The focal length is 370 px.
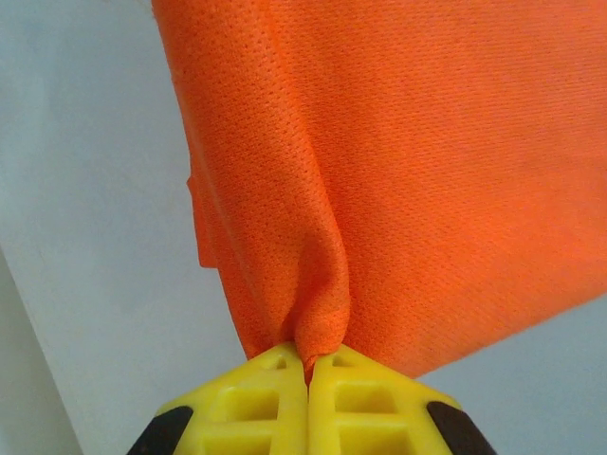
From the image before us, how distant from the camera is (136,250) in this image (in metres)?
0.289

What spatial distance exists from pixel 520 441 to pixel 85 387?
15.52 inches

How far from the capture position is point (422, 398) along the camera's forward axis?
0.214 feet

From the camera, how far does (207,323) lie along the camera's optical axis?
0.904 ft

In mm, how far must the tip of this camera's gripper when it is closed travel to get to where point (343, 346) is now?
11

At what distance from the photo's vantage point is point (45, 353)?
404 millimetres

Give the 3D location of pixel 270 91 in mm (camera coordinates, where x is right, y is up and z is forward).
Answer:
(-7, 29, 80)

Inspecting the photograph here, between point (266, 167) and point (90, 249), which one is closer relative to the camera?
point (266, 167)

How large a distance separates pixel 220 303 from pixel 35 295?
0.246m

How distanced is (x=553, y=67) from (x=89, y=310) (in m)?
0.381

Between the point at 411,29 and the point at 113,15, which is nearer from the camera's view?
the point at 411,29

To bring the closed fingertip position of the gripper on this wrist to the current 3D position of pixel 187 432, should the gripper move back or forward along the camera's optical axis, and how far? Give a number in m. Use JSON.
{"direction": "back", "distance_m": 0.037}

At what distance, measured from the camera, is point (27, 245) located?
0.362 meters

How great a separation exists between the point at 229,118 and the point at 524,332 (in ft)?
0.566

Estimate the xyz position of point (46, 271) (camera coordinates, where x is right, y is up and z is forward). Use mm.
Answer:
(-249, -43, 357)

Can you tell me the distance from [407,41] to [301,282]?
0.082 metres

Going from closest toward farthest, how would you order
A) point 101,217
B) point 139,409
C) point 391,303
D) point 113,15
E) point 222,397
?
1. point 222,397
2. point 391,303
3. point 113,15
4. point 101,217
5. point 139,409

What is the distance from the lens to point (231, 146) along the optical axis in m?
0.083

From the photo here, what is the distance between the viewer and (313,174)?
0.282 feet

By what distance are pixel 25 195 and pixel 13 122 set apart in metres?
0.065

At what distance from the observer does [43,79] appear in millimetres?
285

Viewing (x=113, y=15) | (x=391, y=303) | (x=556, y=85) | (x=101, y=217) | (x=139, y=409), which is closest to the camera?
(x=391, y=303)

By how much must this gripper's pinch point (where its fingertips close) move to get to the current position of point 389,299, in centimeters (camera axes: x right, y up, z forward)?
(2.4, 1.3, 1.8)

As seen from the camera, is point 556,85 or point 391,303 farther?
point 556,85

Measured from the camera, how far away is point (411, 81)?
0.116 meters

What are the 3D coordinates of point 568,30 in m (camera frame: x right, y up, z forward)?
(0.095, 0.070, 0.133)

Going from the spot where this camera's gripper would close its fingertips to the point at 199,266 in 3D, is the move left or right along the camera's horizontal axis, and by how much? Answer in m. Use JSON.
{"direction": "left", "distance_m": 0.075}
